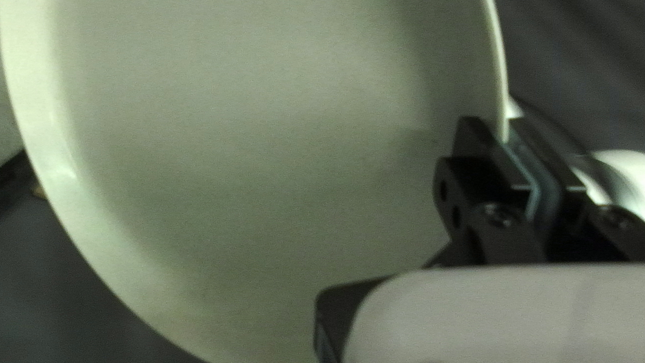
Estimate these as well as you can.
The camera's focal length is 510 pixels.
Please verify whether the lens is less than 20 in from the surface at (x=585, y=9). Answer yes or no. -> No.
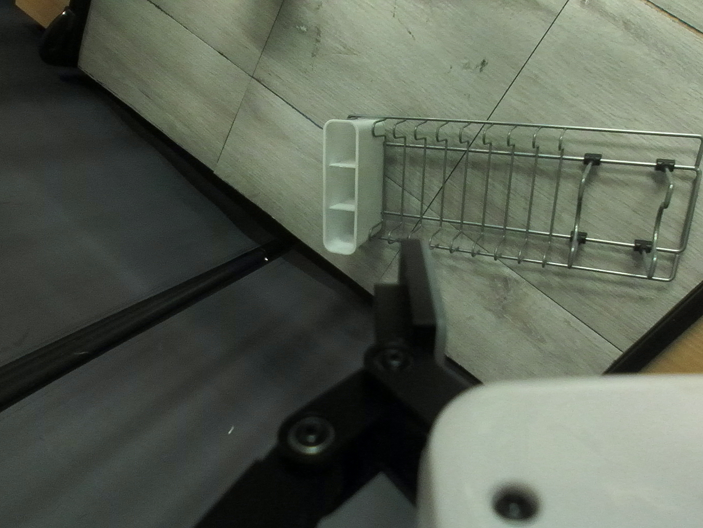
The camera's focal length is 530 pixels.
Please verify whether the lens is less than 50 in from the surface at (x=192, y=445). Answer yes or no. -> Yes.
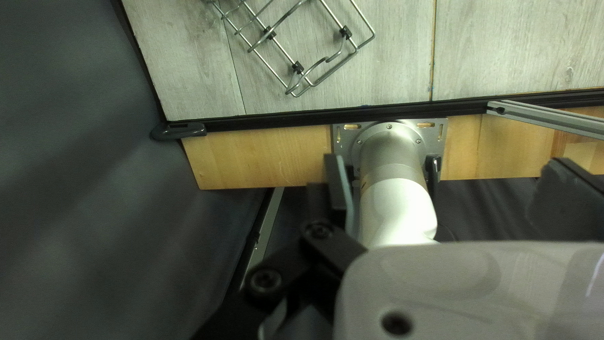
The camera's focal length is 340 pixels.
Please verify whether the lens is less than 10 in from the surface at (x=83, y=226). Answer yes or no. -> No.
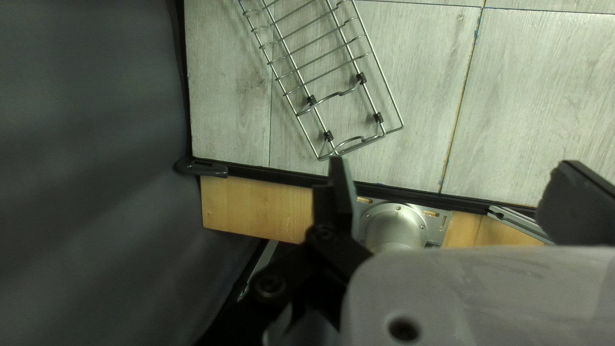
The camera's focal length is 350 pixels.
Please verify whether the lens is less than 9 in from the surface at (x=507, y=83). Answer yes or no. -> No.
